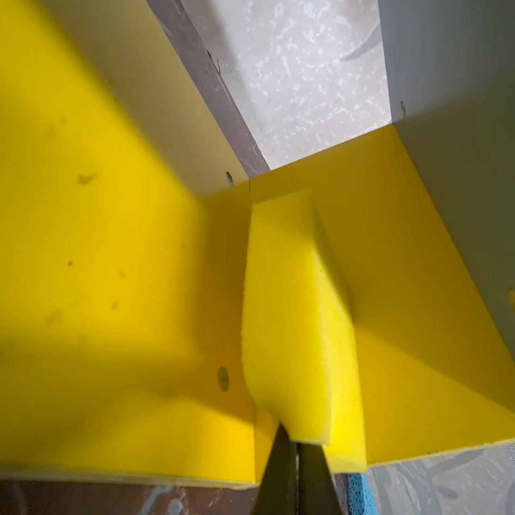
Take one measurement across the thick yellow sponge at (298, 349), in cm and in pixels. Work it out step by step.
Real size ≈ 7.6 cm
Edge pixels: (280, 196), (310, 444)
Size in pixels = √((310 − 280)² + (444 − 196)²) = 250 px
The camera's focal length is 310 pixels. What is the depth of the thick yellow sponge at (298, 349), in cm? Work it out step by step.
Distance from the camera = focal length × real size ÷ size in pixels = 310 × 7.6 ÷ 250 = 9.4 cm
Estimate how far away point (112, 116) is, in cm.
11.4
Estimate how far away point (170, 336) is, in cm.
11.1
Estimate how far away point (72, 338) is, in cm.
7.7
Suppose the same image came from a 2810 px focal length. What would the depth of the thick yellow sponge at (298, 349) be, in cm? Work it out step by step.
Distance from the camera = focal length × real size ÷ size in pixels = 2810 × 7.6 ÷ 250 = 85.4 cm
